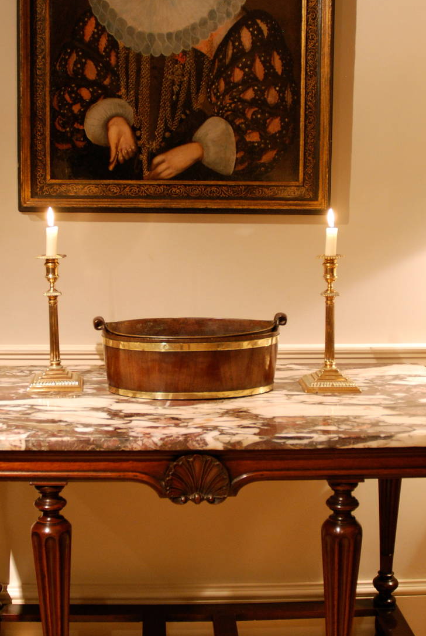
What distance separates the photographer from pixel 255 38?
6.84 feet

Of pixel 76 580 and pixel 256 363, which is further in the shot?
pixel 76 580

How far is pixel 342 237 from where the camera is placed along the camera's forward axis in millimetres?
2192

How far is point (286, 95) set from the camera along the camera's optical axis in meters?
2.11

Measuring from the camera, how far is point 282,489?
7.39ft

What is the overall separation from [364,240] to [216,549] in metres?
0.99

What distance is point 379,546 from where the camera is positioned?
2300 mm

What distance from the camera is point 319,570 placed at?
2.29 metres

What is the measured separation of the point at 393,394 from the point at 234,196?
2.30 feet

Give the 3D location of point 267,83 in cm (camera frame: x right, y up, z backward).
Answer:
(15, 64, -210)

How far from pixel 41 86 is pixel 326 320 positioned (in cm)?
99

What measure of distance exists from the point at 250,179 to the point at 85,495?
102cm

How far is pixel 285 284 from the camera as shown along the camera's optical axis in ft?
7.19

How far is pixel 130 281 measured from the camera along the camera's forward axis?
2163 mm

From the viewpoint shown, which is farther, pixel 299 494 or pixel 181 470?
pixel 299 494

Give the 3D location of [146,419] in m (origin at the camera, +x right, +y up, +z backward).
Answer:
(-0.14, -0.21, -1.59)

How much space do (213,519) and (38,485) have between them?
825 millimetres

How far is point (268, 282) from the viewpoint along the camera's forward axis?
2.19 meters

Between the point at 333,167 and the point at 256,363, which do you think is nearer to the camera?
the point at 256,363

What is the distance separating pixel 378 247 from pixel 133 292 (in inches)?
27.9

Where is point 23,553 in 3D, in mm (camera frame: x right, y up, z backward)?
(-554, -690, -2246)
